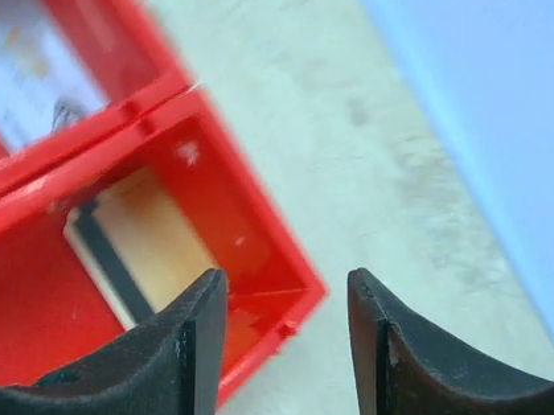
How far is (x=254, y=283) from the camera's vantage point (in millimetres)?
293

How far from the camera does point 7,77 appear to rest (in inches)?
10.55

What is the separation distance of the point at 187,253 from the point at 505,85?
299mm

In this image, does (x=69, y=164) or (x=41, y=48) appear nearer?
(x=69, y=164)

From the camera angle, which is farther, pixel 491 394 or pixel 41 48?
pixel 41 48

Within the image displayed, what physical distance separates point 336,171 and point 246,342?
178 mm

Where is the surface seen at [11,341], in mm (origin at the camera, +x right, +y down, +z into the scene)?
(-127, 64, 248)

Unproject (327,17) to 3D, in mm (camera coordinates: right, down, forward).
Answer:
(40, -149, 412)

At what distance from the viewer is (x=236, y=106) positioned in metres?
0.35

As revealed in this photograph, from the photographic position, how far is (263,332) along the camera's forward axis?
244 mm

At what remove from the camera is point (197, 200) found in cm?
28.3

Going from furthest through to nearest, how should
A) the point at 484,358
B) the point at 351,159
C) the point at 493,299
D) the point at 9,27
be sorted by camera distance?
the point at 493,299, the point at 351,159, the point at 9,27, the point at 484,358

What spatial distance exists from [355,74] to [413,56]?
7.5 cm

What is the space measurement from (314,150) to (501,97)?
7.03 inches

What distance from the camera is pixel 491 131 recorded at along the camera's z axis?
0.46 metres

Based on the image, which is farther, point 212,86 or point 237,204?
point 212,86

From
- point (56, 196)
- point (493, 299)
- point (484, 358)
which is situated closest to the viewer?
point (484, 358)

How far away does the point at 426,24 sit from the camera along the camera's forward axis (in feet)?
1.45

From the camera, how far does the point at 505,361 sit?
446 mm

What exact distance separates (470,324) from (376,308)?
360mm

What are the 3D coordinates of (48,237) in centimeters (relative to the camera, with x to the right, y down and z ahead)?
(-11.7, 1.5, 26.7)

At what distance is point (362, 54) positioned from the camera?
426 millimetres

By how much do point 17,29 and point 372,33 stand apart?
0.901 feet
